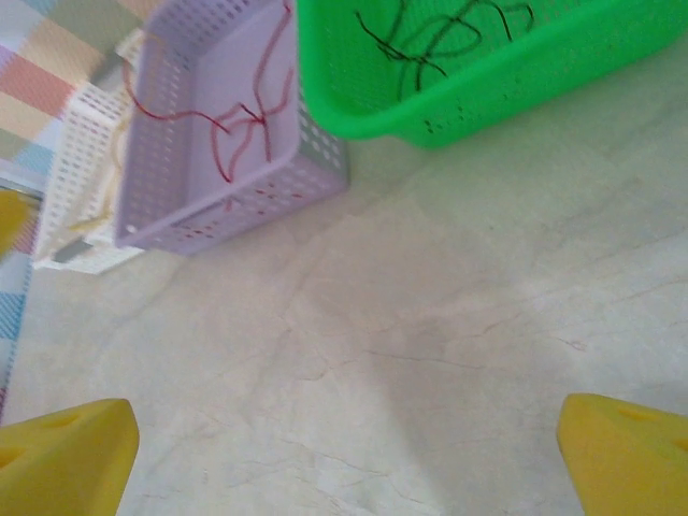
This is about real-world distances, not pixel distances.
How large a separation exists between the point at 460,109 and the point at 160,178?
0.37m

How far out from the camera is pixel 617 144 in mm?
260

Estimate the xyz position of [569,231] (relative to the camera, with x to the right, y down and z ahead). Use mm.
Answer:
(144, -17, 263)

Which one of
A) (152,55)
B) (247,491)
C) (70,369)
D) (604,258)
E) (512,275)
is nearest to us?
(604,258)

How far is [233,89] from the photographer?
1.735 feet

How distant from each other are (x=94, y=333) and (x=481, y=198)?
54.0cm

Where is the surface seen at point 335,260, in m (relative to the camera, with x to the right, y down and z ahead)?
(-0.003, 0.001, 0.365)

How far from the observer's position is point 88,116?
2.203 ft

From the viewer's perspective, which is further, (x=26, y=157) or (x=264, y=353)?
(x=26, y=157)

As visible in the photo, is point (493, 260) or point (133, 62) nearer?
point (493, 260)

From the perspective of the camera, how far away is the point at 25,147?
752mm

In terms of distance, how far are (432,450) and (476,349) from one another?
0.237 feet

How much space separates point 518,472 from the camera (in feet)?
0.80

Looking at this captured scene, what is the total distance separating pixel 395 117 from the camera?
0.24 meters

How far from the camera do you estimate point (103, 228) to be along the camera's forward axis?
457mm

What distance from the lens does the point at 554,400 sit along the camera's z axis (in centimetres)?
24.3

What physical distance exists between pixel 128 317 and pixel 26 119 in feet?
1.39
